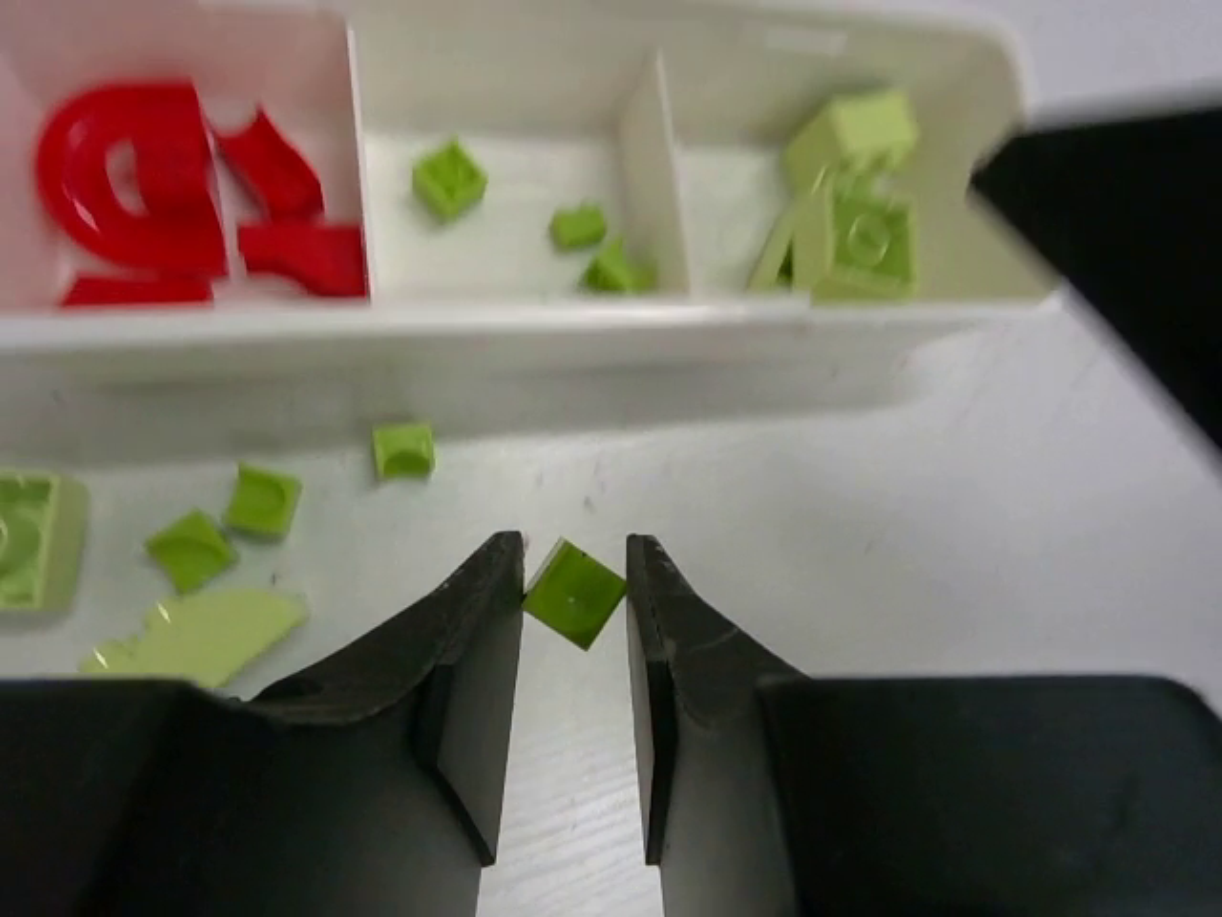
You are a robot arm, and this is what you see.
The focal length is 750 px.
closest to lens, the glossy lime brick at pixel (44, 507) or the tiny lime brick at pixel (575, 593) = the tiny lime brick
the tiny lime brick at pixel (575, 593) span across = 0.7 inches
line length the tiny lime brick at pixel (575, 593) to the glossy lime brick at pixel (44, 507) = 5.1 inches
